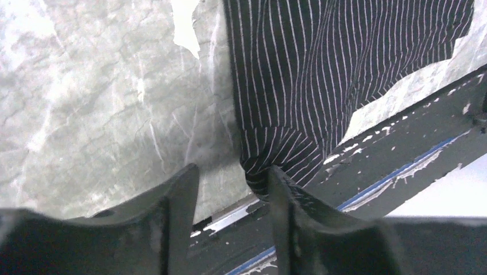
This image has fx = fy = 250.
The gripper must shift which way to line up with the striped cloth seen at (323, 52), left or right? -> right
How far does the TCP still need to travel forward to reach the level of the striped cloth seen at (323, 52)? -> 2.1 inches
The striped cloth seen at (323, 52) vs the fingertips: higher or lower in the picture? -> higher
